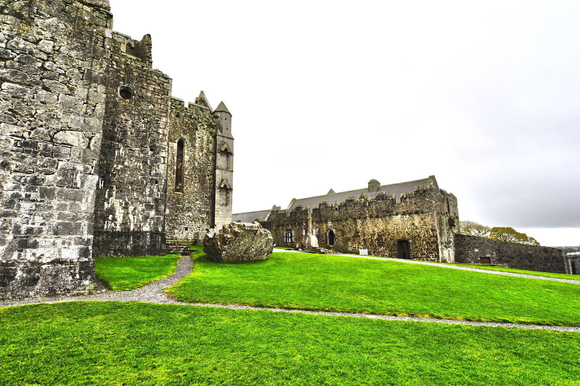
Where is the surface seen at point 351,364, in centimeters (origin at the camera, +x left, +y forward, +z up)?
(-85, 425, -238)

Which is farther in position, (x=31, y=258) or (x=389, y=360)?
(x=31, y=258)

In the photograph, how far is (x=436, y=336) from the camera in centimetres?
560

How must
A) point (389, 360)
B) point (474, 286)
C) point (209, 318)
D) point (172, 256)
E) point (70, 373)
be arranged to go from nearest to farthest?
1. point (70, 373)
2. point (389, 360)
3. point (209, 318)
4. point (474, 286)
5. point (172, 256)

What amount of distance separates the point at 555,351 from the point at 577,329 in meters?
2.56

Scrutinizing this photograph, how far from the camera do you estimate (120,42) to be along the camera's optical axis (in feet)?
55.5

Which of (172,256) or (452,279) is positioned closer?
(452,279)

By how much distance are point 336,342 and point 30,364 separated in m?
4.22

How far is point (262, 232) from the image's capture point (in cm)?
1487

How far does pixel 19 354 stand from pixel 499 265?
97.1 ft

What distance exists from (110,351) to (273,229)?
29485 millimetres

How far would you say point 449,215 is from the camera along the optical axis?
26.3 metres

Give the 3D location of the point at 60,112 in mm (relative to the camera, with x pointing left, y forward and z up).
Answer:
(6039, 8062, 2116)

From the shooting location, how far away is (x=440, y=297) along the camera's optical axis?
907cm

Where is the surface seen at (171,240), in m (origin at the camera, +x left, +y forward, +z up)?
(7.32, 18.95, -2.91)

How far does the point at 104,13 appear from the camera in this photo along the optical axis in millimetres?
9156

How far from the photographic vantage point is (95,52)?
883cm

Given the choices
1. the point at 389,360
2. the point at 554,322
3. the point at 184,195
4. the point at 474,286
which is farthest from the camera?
the point at 184,195

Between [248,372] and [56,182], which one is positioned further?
[56,182]

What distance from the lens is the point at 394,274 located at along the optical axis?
1273 centimetres

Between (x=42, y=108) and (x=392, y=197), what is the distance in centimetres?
2313

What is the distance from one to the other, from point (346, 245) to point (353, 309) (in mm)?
20715

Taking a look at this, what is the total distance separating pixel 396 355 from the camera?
4.65 meters
